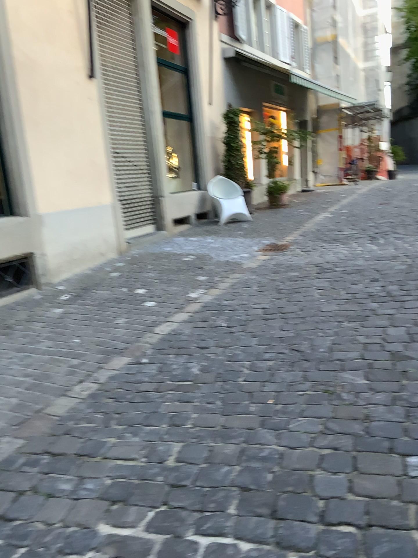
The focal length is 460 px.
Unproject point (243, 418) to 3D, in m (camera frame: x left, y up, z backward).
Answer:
(-0.17, -0.71, -2.24)

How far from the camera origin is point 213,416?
231 centimetres

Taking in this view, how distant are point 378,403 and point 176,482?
101 centimetres

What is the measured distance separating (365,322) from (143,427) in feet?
5.44

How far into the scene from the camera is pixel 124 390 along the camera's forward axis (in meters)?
2.74

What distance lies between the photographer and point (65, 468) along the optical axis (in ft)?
6.84

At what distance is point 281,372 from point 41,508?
1382 mm

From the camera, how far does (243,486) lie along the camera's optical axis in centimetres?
178

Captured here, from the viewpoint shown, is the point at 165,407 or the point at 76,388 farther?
the point at 76,388

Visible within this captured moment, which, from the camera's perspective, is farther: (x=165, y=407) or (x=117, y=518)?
(x=165, y=407)

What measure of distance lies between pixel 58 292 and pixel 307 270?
2539mm

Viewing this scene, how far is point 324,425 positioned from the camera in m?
2.08

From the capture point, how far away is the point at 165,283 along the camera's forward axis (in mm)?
4773

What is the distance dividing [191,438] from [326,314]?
5.30 feet

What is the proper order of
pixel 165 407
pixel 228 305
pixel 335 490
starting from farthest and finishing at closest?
pixel 228 305 → pixel 165 407 → pixel 335 490

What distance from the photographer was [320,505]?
5.33 ft

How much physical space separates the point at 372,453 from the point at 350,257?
10.8 feet

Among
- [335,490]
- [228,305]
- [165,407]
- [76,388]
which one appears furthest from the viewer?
[228,305]

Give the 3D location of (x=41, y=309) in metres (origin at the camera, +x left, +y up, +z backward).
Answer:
(1.54, -0.34, -4.28)

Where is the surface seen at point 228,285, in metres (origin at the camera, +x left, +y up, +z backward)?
(-0.20, -0.12, -4.50)

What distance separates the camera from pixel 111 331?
367 cm

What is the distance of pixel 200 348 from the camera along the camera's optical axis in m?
3.16

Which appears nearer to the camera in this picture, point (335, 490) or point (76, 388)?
point (335, 490)
